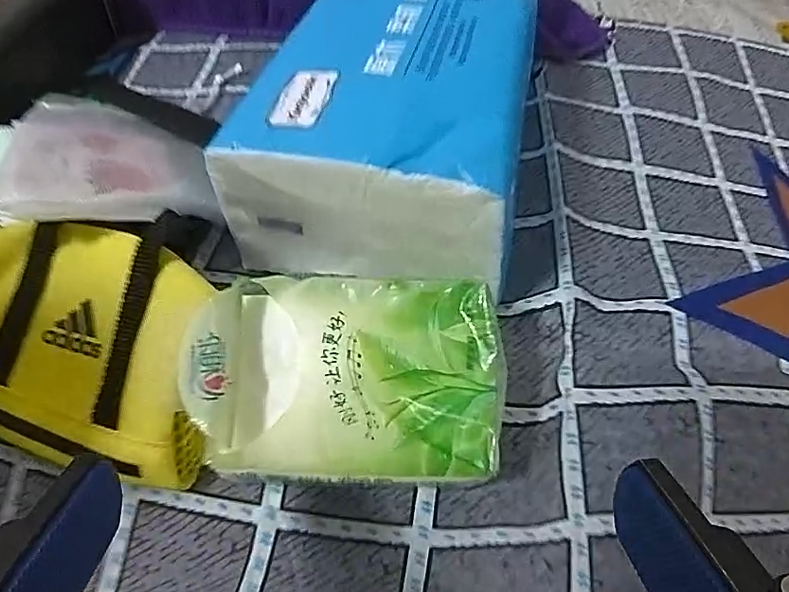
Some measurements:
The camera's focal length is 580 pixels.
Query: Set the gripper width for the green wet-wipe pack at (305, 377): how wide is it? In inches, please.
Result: 2.1 in
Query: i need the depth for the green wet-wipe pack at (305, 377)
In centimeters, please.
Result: 14.8 cm
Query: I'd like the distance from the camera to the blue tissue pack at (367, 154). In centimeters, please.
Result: 15.2 cm
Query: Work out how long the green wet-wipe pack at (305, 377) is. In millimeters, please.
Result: 84 mm
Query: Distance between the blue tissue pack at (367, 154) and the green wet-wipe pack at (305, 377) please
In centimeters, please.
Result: 6.0 cm
